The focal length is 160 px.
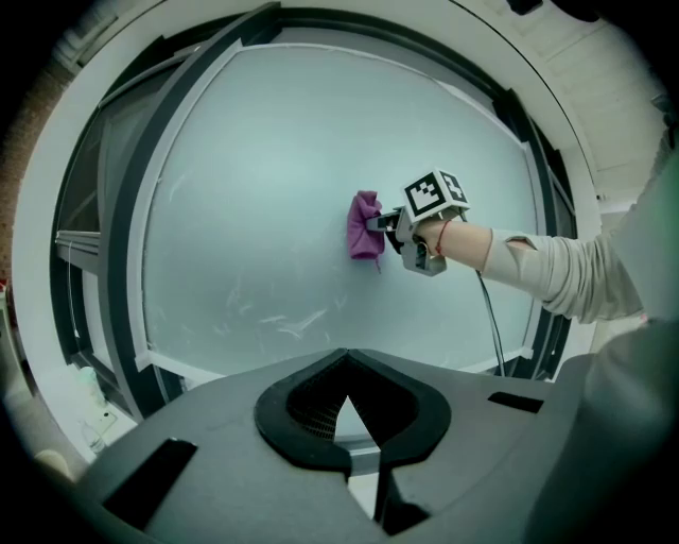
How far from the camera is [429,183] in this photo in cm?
19.2

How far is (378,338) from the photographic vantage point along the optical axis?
1.258 ft

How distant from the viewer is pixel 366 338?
37.9 centimetres

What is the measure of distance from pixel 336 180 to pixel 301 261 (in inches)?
8.43

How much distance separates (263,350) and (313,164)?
1.540 ft

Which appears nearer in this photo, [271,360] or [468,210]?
[271,360]

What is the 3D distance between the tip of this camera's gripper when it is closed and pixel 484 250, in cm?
20.9

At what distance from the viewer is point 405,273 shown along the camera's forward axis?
38.9 cm

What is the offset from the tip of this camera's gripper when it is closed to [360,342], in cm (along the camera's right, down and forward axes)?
(3.8, 12.3, 26.7)

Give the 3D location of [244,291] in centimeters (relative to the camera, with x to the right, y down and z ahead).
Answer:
(-22.4, 4.6, 33.6)

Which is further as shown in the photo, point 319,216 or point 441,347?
point 441,347

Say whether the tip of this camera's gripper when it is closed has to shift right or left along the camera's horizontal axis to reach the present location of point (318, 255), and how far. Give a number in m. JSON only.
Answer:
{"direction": "left", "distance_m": 0.060}

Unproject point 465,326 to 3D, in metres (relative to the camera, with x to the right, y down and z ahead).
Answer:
(0.400, 0.179, 0.429)

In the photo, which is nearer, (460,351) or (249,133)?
(249,133)

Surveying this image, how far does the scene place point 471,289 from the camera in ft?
1.40

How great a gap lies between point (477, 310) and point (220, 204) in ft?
2.68

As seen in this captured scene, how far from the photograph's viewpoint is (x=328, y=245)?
1.180ft

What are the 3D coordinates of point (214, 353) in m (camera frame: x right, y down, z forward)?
(-0.329, 0.212, 0.325)

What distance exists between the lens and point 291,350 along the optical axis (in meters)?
0.35

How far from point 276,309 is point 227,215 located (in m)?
0.25

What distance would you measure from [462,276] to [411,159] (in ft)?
1.23

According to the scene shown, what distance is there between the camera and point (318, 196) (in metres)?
0.35

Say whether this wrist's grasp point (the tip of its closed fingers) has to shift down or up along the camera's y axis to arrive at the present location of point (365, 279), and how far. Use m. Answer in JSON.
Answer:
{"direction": "up", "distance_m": 0.034}

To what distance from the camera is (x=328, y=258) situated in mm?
361

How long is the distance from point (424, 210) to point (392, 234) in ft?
0.34
